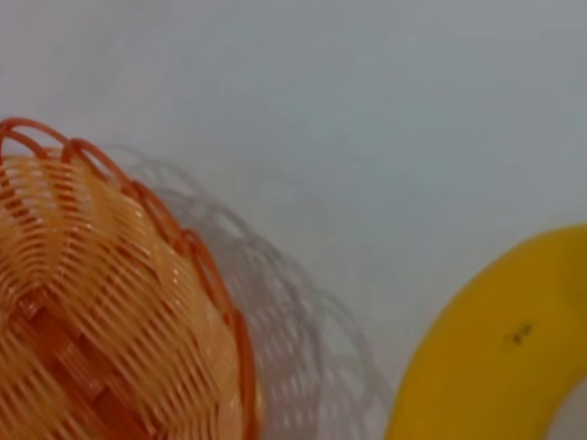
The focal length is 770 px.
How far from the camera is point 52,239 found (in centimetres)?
27.3

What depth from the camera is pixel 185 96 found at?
0.976 ft

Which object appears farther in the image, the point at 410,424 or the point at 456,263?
the point at 456,263

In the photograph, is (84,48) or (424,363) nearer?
(424,363)

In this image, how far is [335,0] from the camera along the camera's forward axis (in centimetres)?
29.1

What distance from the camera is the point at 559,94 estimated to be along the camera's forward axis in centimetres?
24.3

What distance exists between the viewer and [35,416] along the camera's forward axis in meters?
0.25

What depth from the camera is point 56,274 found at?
10.72 inches

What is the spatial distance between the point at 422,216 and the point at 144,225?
8.6 centimetres

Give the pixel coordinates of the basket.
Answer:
(51,352)

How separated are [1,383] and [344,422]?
119mm

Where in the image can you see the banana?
(495,391)

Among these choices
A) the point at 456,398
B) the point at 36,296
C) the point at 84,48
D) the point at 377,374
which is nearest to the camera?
the point at 456,398

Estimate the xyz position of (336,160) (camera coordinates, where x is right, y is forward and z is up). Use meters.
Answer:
(0.015, 0.261, 0.020)

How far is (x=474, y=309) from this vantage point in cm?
18.6

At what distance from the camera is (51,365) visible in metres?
0.26

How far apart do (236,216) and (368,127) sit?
0.05m

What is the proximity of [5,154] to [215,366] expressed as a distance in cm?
12.0

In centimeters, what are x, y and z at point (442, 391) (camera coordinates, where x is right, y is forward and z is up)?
(3.4, 17.9, -3.9)
